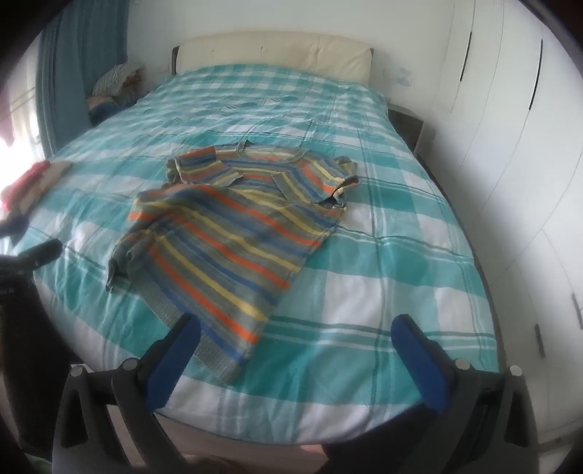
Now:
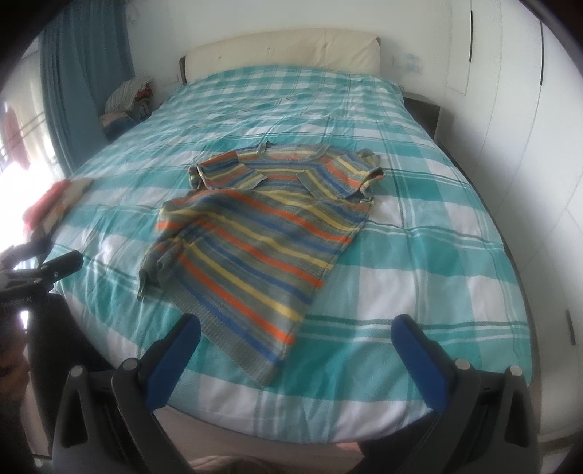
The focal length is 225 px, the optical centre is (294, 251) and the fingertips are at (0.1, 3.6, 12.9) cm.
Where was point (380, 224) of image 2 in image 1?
[351, 231]
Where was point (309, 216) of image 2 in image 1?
[281, 218]
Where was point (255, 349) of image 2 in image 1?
[219, 346]
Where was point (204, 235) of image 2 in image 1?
[176, 229]
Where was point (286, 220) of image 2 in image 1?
[258, 220]
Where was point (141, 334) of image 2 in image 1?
[108, 325]
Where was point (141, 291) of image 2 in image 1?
[110, 281]
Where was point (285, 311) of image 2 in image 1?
[250, 310]
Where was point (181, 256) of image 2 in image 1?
[151, 248]
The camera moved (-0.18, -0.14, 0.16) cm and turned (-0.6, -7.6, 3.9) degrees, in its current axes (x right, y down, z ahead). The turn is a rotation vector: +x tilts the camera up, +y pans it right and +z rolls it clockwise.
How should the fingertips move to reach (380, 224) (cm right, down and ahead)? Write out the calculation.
Same point in image 1: (351, 231)
Lens distortion: small
Without the rotation = (351, 231) rotated by (0.6, 7.6, -3.9) degrees = (382, 223)
Shift in x = 382 − 380 = 2 px, too small to triangulate
Depth by eye ≈ 33.8 cm
Right of the camera ≈ 13.7 cm
Down from the camera ≈ -4.3 cm
From the fingertips = (right, down, depth) − fingertips = (13.7, -4.3, 33.8) − (0.1, 3.6, 12.9) = (13.6, -7.9, 20.9) cm
Would the fingertips close on that exact spot? no
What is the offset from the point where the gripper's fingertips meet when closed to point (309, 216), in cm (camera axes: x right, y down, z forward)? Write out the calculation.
Same point in image 1: (281, 218)
Lens distortion: small
Without the rotation = (281, 218) rotated by (0.6, 7.6, -3.9) degrees = (309, 216)
Shift in x = 309 − 309 = 0 px, too small to triangulate
Depth by eye ≈ 32.9 cm
Right of the camera = (x − centre x) × depth / focal length = (309 − 294) × 32.9 / 225 = 2.2 cm
Down from the camera = (y − centre y) × depth / focal length = (216 − 251) × 32.9 / 225 = -5.1 cm
From the fingertips = (right, down, depth) − fingertips = (2.2, -5.1, 32.9) − (0.1, 3.6, 12.9) = (2.1, -8.7, 20.0) cm
Would the fingertips close on that exact spot? no
